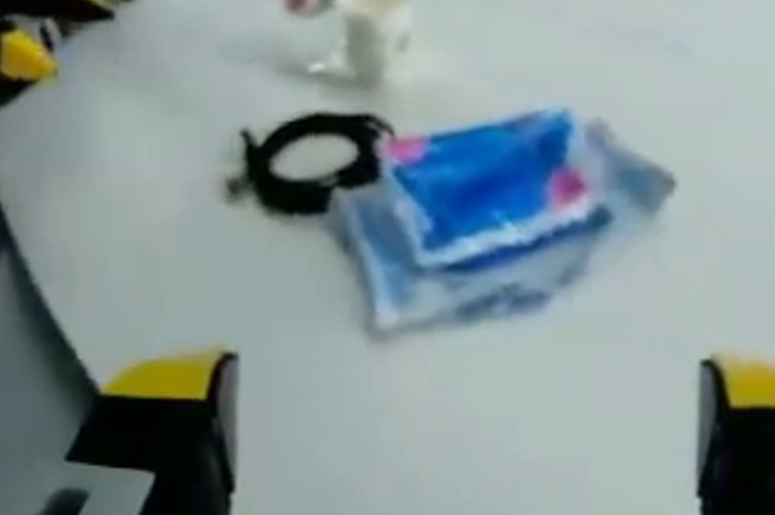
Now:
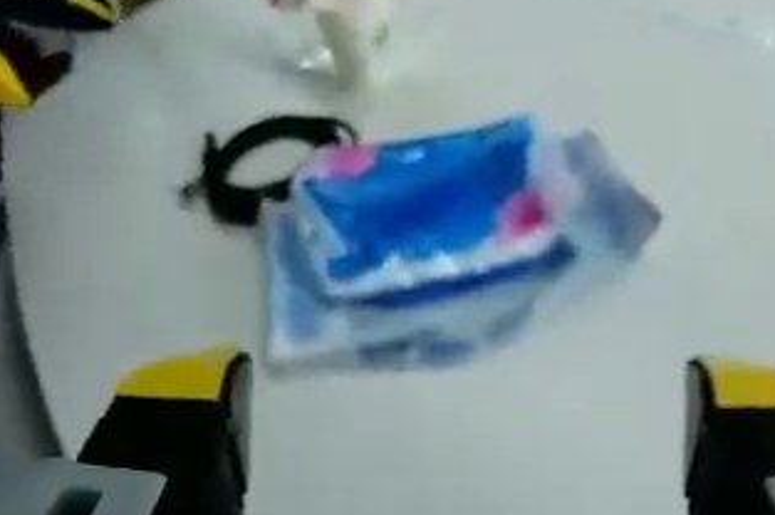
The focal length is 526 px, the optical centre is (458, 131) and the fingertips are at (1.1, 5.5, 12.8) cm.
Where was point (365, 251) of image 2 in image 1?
[441, 226]
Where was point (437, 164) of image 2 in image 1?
[494, 150]
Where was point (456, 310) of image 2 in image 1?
[524, 269]
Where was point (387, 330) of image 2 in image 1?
[474, 290]
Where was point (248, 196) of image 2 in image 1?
[306, 188]
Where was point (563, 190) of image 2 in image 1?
[593, 166]
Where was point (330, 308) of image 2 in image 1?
[419, 276]
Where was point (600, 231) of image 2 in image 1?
[625, 197]
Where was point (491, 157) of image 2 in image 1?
[536, 143]
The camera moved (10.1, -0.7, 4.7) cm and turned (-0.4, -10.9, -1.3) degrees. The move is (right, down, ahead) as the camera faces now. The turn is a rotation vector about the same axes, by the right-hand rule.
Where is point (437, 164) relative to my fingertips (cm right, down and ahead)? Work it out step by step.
In image 1: (494, 150)
Lens distortion: small
With the camera's turn undone = (494, 150) rotated by (0.4, 10.9, 1.3) degrees = (597, 149)
Disparity in x = 597 - 437 = 160 px
Pixels from centre = 597 - 458 = 139 px
Depth = (focal length * move right - pixels from centre * move ahead) / disparity = (526 * 10.1 - 139 * 4.7) / 160 = (5312.6 - 653.3) / 160 = 4659.3 / 160 = 29.1 cm
Right of the camera = (x - centre x) * depth / focal length = (437 - 458) * 29.1 / 526 = -1.2 cm
Down from the camera = (y - centre y) * depth / focal length = (164 - 131) * 29.1 / 526 = 1.8 cm
From the fingertips = (right, down, depth) - fingertips = (-1.2, 1.8, 29.1) - (1.1, 5.5, 12.8) = (-2.3, -3.7, 16.3) cm
Would closing now pinch that exact spot? no
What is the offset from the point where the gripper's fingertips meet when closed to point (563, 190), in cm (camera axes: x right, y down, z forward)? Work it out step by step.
In image 1: (593, 166)
Lens distortion: small
With the camera's turn undone = (593, 166) rotated by (0.4, 10.9, 1.3) degrees = (706, 169)
Disparity in x = 706 - 563 = 143 px
Pixels from centre = 706 - 458 = 248 px
Depth = (focal length * move right - pixels from centre * move ahead) / disparity = (526 * 10.1 - 248 * 4.7) / 143 = (5312.6 - 1165.6) / 143 = 4147 / 143 = 29.0 cm
Right of the camera = (x - centre x) * depth / focal length = (563 - 458) * 29.0 / 526 = 5.8 cm
Down from the camera = (y - centre y) * depth / focal length = (190 - 131) * 29.0 / 526 = 3.3 cm
From the fingertips = (right, down, depth) - fingertips = (5.8, 3.3, 29.0) - (1.1, 5.5, 12.8) = (4.7, -2.2, 16.2) cm
Would closing now pinch that exact spot? no
